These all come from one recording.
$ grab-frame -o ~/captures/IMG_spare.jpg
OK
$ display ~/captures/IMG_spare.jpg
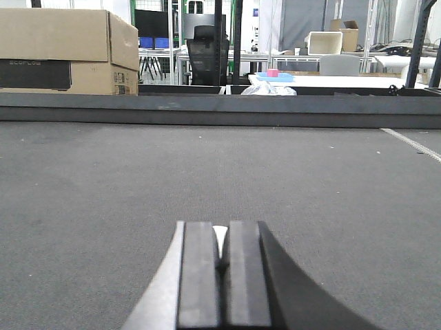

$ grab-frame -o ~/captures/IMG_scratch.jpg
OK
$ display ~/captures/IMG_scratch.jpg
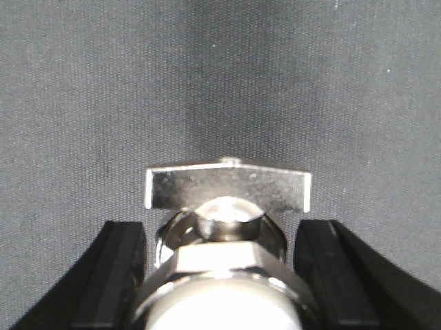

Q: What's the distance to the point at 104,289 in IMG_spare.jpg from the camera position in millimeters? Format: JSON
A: {"value_mm": 327}
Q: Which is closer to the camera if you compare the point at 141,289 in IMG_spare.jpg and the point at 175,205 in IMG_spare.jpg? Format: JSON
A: {"value": "point at 141,289 in IMG_spare.jpg"}
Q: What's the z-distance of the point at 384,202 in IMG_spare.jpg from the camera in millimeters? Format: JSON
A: {"value_mm": 517}
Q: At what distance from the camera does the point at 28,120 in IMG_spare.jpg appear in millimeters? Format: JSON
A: {"value_mm": 1022}
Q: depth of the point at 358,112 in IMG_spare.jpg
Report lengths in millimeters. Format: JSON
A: {"value_mm": 972}
